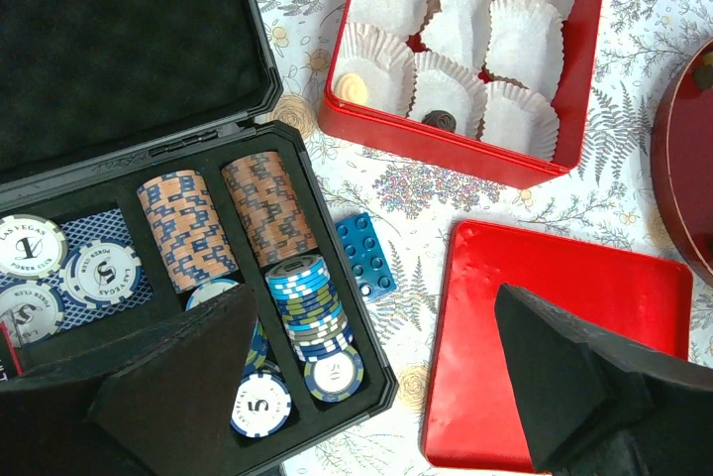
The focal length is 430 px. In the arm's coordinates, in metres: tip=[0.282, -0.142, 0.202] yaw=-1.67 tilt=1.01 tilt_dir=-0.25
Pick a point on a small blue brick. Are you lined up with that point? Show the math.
Small blue brick: pixel (356, 232)
Going straight down, the gripper lands at: (332, 295)
Gap right in the image ~ 0.022 m
Gap up in the image ~ 0.048 m
Image right, in the arm's axes = (cos(yaw), sin(yaw)) = (cos(-1.67), sin(-1.67)) = (-0.099, -0.995)
Image up, in the arm's axes = (-sin(yaw), cos(yaw)) = (0.995, -0.099)
Move = gap right * image right + gap up * image up = 0.022 * (-0.099, -0.995) + 0.048 * (0.995, -0.099) = (0.046, -0.027) m
New position = tip + move = (0.282, -0.142) + (0.046, -0.027) = (0.328, -0.169) m
Distance to move = sqrt(0.046**2 + (-0.027)**2) = 0.053 m
Lined up (within 0.02 m)? 0.053 >= 0.02, so no
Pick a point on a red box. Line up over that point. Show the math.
Red box: pixel (388, 133)
Going straight down, the gripper lands at: (332, 295)
Gap right in the image ~ 0.042 m
Gap up in the image ~ 0.120 m
Image right, in the arm's axes = (cos(yaw), sin(yaw)) = (cos(-1.67), sin(-1.67)) = (-0.099, -0.995)
Image up, in the arm's axes = (-sin(yaw), cos(yaw)) = (0.995, -0.099)
Move = gap right * image right + gap up * image up = 0.042 * (-0.099, -0.995) + 0.120 * (0.995, -0.099) = (0.115, -0.054) m
New position = tip + move = (0.282, -0.142) + (0.115, -0.054) = (0.397, -0.196) m
Distance to move = sqrt(0.115**2 + (-0.054)**2) = 0.127 m
Already lined up (within 0.02 m)? 0.127 >= 0.02, so no
